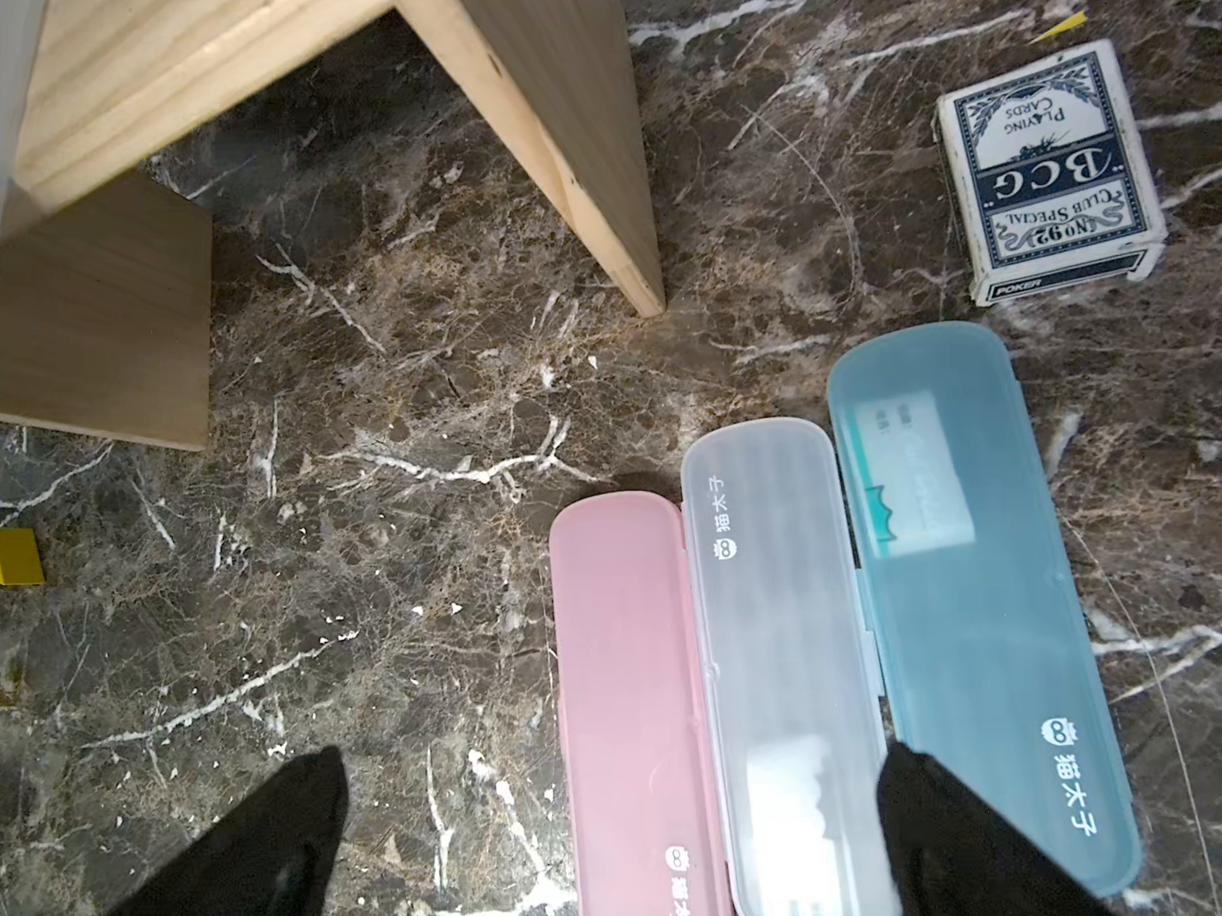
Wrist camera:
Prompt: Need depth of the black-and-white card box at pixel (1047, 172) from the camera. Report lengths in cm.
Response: 24.0 cm

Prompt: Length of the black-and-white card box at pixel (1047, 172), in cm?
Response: 9.5 cm

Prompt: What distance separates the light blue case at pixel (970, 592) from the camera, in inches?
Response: 9.1 in

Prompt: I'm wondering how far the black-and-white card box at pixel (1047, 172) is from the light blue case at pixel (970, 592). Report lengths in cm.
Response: 17.2 cm

